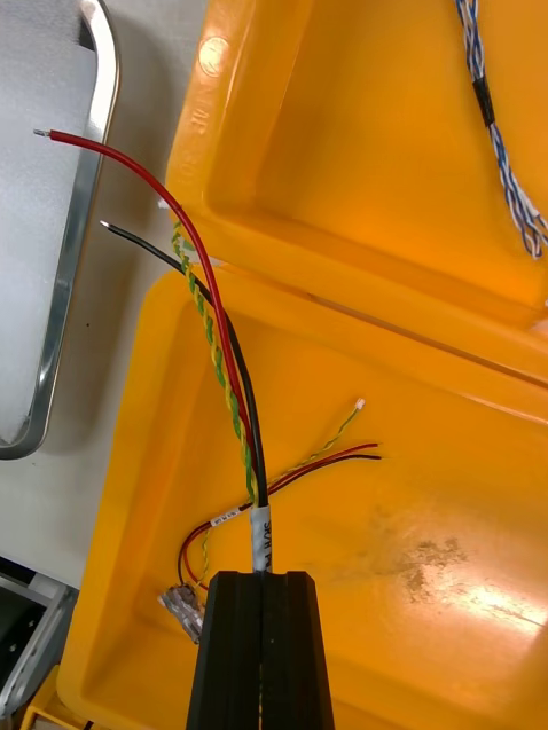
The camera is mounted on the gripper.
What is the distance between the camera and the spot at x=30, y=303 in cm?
26.0 centimetres
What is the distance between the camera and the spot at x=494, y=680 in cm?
30.3 centimetres
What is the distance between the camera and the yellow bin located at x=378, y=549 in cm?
28.2 centimetres
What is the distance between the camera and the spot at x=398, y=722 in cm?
32.9 centimetres
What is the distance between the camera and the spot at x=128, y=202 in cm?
24.0 centimetres
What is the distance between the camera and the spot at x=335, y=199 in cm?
22.1 centimetres
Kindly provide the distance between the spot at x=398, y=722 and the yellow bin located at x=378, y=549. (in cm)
15.6 centimetres
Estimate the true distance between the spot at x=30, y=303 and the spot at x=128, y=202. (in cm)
8.5 centimetres
